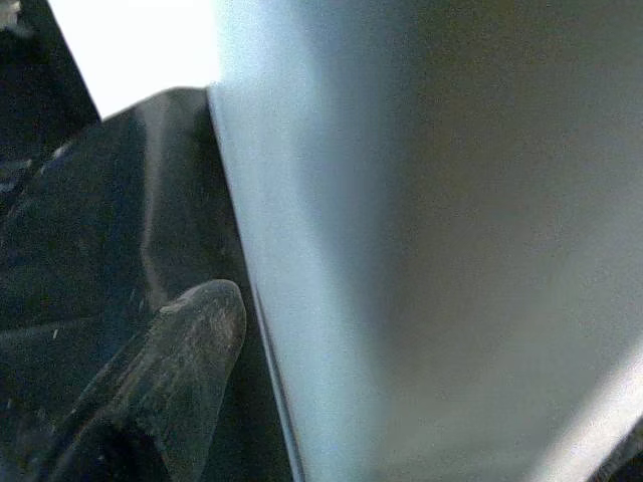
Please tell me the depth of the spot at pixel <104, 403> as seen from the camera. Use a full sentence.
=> Measured from the camera, the spot at pixel <104, 403> is 5.6 cm away.
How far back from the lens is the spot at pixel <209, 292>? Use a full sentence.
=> Looking through the camera, the spot at pixel <209, 292> is about 8.0 cm away.
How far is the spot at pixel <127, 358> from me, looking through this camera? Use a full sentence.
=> In camera coordinates, the spot at pixel <127, 358> has a depth of 6.4 cm.
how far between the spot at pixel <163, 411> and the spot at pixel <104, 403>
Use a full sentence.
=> The spot at pixel <104, 403> lies at a distance from the spot at pixel <163, 411> of about 1.0 cm.
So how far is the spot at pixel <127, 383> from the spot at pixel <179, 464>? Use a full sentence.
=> The segment joining the spot at pixel <127, 383> and the spot at pixel <179, 464> has a length of 1.8 cm.
